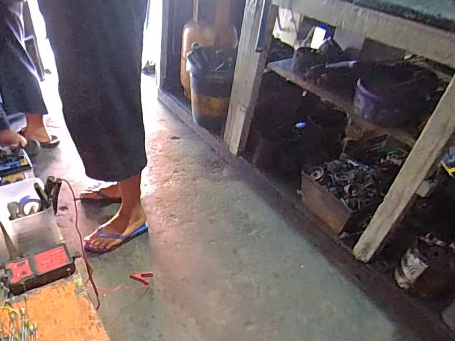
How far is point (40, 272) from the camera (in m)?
0.600
